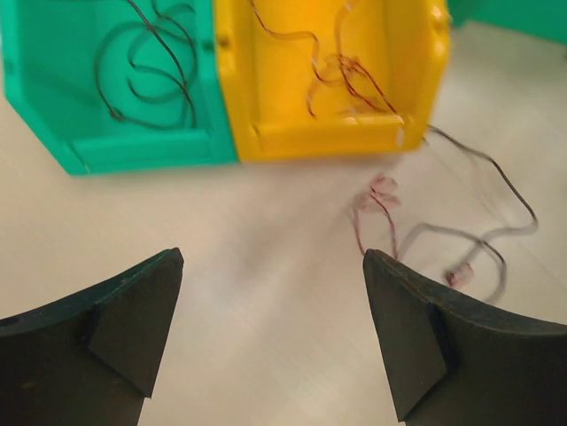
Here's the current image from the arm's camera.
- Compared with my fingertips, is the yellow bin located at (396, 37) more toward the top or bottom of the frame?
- The yellow bin located at (396, 37) is closer to the top edge than the fingertips.
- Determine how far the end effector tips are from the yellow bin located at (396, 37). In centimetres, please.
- Distance from the claw tips to the yellow bin is estimated at 17.2 cm.
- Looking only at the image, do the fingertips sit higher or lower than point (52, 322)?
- In the image, the fingertips appear higher than point (52, 322).
